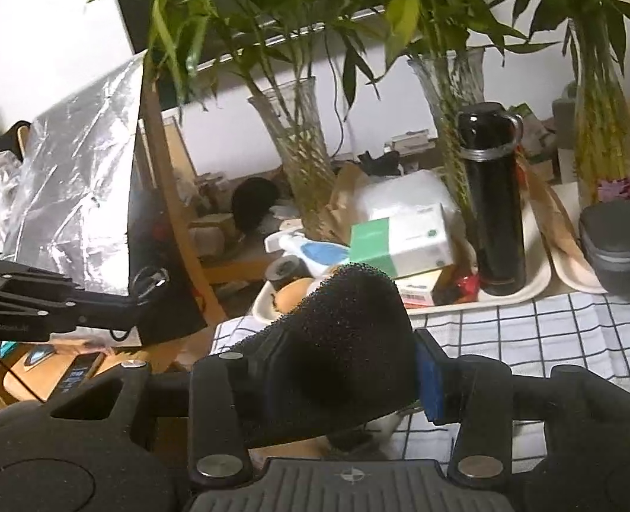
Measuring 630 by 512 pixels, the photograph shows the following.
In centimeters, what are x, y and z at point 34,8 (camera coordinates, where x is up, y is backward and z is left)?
(90.0, -122.8, 108.3)

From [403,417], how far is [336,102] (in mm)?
967

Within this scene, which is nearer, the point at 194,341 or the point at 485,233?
the point at 485,233

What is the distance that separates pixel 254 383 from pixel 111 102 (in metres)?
0.866

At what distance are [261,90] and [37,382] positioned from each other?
2.301 ft

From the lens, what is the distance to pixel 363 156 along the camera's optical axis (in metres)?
0.996

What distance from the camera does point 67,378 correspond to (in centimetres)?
70.7

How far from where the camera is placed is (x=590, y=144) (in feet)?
1.807

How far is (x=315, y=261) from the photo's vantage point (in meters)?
0.679

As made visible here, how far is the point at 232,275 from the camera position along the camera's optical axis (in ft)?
3.528

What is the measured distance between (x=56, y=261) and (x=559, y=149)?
40.89 inches

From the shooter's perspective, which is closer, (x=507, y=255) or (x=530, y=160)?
(x=507, y=255)

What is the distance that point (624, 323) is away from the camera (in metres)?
0.408

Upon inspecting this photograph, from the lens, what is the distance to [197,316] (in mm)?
857

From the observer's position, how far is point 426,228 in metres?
0.563

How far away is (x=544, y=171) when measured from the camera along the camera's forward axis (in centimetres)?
83.7

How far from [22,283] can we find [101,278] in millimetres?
463

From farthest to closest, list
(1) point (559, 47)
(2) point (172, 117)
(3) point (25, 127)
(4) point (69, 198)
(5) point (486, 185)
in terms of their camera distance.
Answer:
(2) point (172, 117)
(3) point (25, 127)
(1) point (559, 47)
(4) point (69, 198)
(5) point (486, 185)

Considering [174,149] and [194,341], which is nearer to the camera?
[194,341]

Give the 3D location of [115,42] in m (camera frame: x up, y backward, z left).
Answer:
(0.666, -1.198, 0.651)

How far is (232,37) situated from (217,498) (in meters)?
0.669

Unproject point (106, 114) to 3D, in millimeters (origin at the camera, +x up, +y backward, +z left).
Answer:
(277, -796, 427)

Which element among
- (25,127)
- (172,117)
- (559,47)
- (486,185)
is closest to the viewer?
(486,185)
